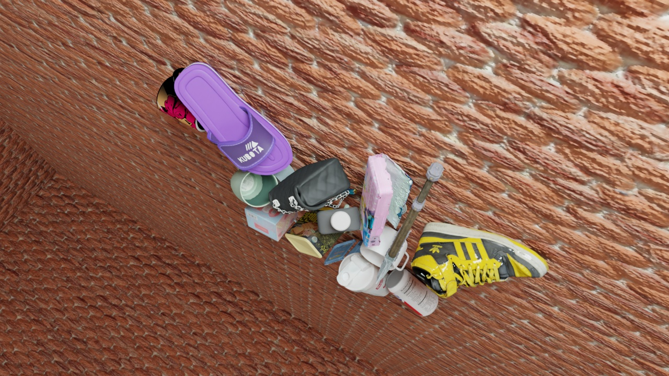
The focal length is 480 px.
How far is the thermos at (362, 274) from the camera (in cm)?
123.3
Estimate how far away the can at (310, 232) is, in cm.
115.8
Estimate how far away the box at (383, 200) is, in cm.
88.9
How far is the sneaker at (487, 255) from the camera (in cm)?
86.5
